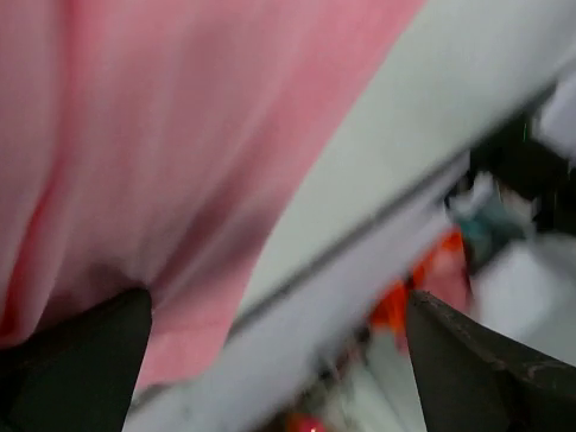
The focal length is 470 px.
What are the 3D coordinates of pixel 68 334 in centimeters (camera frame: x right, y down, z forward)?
(-4.9, 2.6, 10.2)

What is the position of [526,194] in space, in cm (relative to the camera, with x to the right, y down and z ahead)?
(22.9, -2.1, 44.6)

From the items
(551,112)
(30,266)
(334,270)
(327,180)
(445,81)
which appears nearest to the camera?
(30,266)

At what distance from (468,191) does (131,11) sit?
439 mm

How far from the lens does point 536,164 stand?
17.46 inches

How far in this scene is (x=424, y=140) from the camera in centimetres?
26.5

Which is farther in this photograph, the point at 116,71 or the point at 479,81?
the point at 479,81

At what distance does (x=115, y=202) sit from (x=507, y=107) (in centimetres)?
35.6

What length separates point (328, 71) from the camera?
14.2 centimetres

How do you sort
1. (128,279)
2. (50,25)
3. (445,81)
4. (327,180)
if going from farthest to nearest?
(445,81) > (327,180) > (128,279) > (50,25)

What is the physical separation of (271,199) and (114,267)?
0.06 meters

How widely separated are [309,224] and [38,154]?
14.4cm

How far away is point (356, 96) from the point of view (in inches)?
6.55

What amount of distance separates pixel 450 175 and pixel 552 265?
1.621ft

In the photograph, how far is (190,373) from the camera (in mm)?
230

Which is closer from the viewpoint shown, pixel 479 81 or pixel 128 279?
pixel 128 279

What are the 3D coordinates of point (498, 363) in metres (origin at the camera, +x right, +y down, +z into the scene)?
(0.039, 0.027, 0.083)

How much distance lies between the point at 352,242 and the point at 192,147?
196mm

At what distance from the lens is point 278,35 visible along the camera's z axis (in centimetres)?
11.5

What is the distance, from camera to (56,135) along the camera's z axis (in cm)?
8.8

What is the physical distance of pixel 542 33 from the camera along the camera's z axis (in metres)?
0.30

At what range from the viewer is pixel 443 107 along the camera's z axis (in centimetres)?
25.0

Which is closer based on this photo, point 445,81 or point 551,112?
point 445,81
